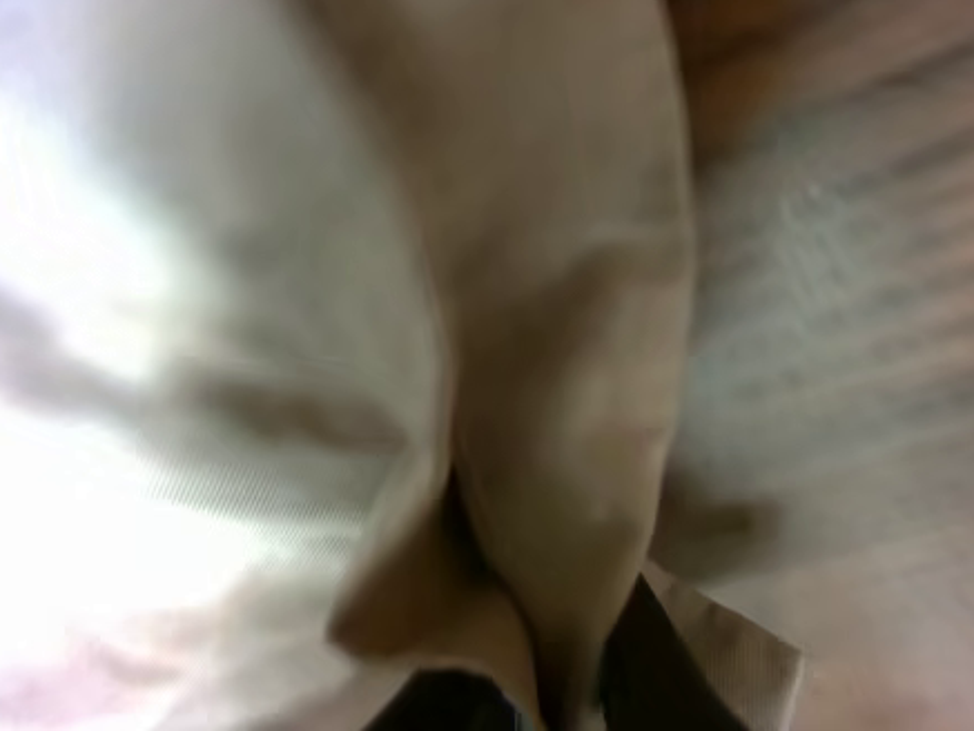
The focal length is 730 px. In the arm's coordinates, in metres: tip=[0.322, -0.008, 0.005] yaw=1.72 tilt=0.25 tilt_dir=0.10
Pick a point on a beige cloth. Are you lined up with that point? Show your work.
Beige cloth: pixel (304, 250)
Where the gripper would land: (557, 512)
Gap right in the image ≈ -0.028 m
Gap up in the image ≈ 0.045 m
Image right, in the arm's axes = (cos(yaw), sin(yaw)) = (cos(1.72), sin(1.72)) = (-0.149, 0.989)
Image up, in the arm's axes = (-sin(yaw), cos(yaw)) = (-0.989, -0.149)
Move = gap right × image right + gap up × image up = -0.028 × (-0.149, 0.989) + 0.045 × (-0.989, -0.149) = (-0.040, -0.034) m
Target = tip + move = (0.322, -0.008) + (-0.040, -0.034) = (0.282, -0.042) m
Length of the move = √((-0.040)² + (-0.034)²) = 0.052 m
Lined up (within 0.02 m)? 0.052 ≥ 0.02, so no
